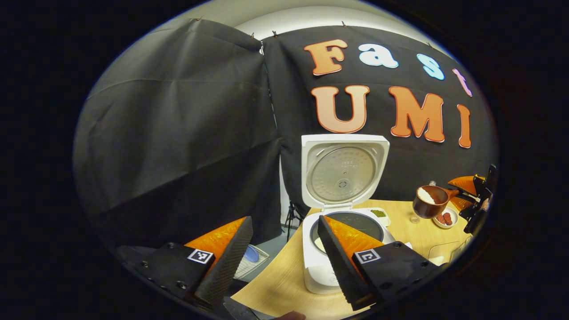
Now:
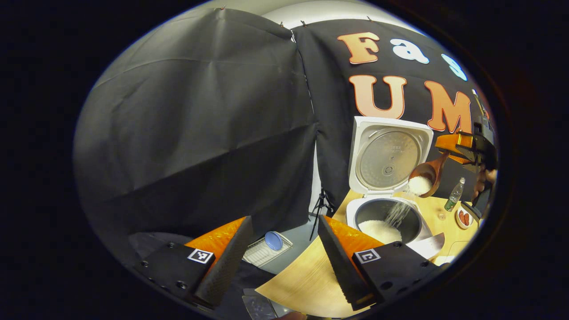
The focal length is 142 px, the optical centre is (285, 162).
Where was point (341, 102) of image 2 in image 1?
[303, 115]
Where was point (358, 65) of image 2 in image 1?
[321, 76]
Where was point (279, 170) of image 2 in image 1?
[243, 187]
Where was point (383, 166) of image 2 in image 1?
[337, 181]
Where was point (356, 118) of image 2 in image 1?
[302, 138]
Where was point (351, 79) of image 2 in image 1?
[313, 91]
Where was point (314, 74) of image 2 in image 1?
[277, 88]
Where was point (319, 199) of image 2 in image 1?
[289, 212]
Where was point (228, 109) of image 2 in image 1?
[188, 130]
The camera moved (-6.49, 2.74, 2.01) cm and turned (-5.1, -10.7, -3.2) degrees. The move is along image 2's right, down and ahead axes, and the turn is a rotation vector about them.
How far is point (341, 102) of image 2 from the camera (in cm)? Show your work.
Same point in image 1: (303, 115)
Lens distortion: too large to triangulate
Depth by eye: about 80.0 cm
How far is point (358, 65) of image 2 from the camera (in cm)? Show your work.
Same point in image 1: (321, 76)
Lens distortion: too large to triangulate
Depth by eye: about 57.4 cm
